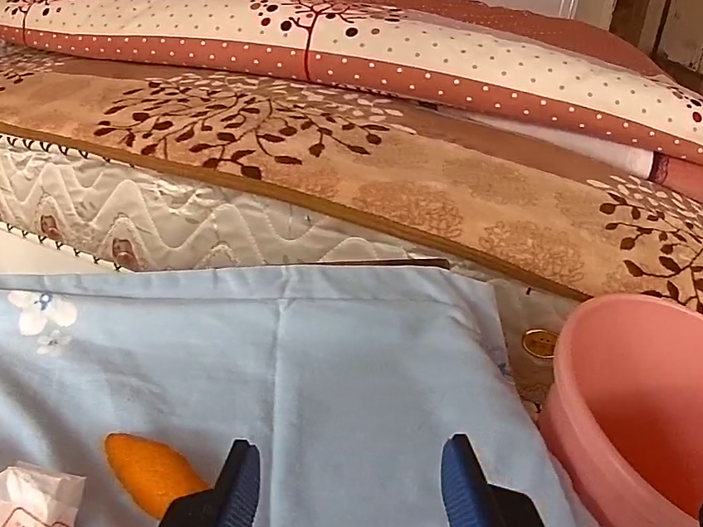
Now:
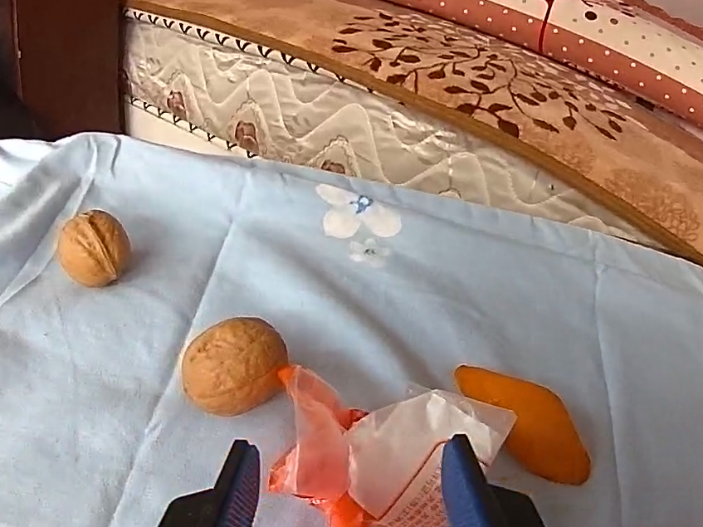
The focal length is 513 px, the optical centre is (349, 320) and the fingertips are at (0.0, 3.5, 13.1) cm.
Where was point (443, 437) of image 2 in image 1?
[17, 505]
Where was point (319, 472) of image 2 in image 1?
out of view
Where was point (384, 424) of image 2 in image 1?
out of view
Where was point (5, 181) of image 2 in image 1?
out of view
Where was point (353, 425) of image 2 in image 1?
out of view
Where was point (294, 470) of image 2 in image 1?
out of view
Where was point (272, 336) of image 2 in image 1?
out of view
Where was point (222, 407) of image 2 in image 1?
out of view
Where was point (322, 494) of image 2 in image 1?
out of view
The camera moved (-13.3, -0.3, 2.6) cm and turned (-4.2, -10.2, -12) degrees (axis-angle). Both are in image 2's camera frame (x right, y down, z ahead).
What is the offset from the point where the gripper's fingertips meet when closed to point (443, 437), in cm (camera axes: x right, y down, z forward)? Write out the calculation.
In image 1: (17, 505)
Lens distortion: too large to triangulate
Depth ≈ 14.9 cm
Right of the camera = (x - centre x) × depth / focal length = (443 - 349) × 14.9 / 513 = 2.7 cm
Down from the camera = (y - centre y) × depth / focal length = (437 - 320) × 14.9 / 513 = 3.4 cm
Offset = (right, down, depth) - fingertips = (2.7, 3.4, 14.9) - (0.0, 3.5, 13.1) = (2.7, -0.1, 1.8) cm
Between the fingers? no
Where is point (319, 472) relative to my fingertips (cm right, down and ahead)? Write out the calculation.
In image 1: out of view, so can't triangulate
Depth ≈ 14.1 cm
Right of the camera = (x - centre x) × depth / focal length = (319 - 349) × 14.1 / 513 = -0.8 cm
Down from the camera = (y - centre y) × depth / focal length = (472 - 320) × 14.1 / 513 = 4.2 cm
Offset = (right, down, depth) - fingertips = (-0.8, 4.2, 14.1) - (0.0, 3.5, 13.1) = (-0.8, 0.7, 1.0) cm
Between the fingers? maybe
